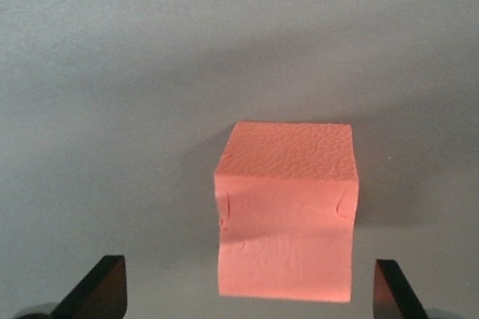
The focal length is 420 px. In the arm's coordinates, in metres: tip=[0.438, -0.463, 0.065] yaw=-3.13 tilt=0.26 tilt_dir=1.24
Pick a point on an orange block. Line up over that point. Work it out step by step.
Orange block: at (285, 208)
Going straight down, the gripper lands at: (255, 262)
Error right in the picture ~ 0.012 m
Error up in the picture ~ 0.026 m
Picture right, in the arm's axes = (cos(yaw), sin(yaw)) = (cos(-3.13), sin(-3.13)) = (-1.000, -0.012)
Picture up, in the arm's axes = (-sin(yaw), cos(yaw)) = (0.012, -1.000)
Move = error right * picture right + error up * picture up = 0.012 * (-1.000, -0.012) + 0.026 * (0.012, -1.000) = (-0.012, -0.026) m
New position = tip + move = (0.438, -0.463) + (-0.012, -0.026) = (0.426, -0.489) m
Distance to move = sqrt((-0.012)**2 + (-0.026)**2) = 0.029 m
Lined up before the move (within 0.02 m)? 0.029 >= 0.02, so no
